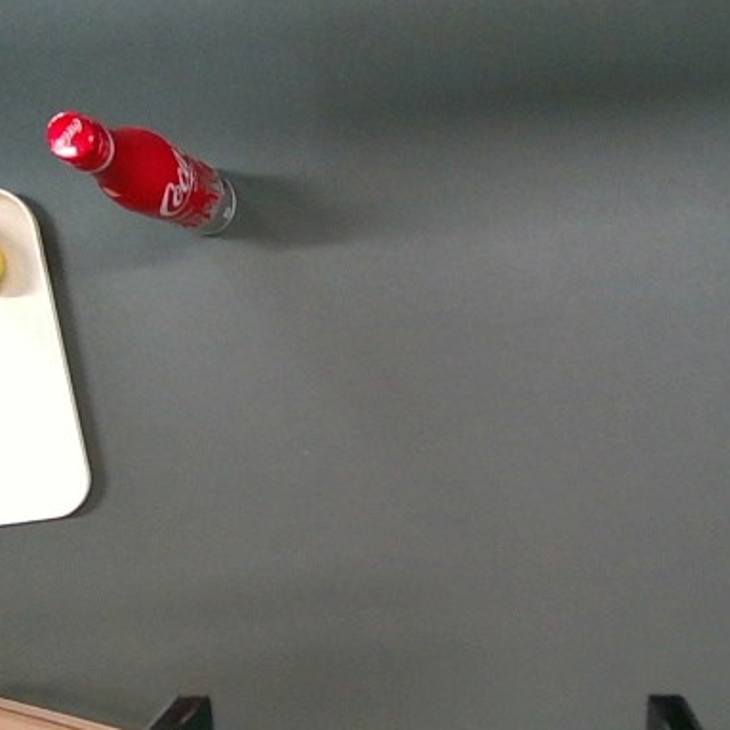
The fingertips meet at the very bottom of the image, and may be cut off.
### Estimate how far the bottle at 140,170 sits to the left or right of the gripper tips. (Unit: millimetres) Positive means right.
-193

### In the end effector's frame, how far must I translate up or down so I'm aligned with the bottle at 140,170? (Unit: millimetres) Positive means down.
-189

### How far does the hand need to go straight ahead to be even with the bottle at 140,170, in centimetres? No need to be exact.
32

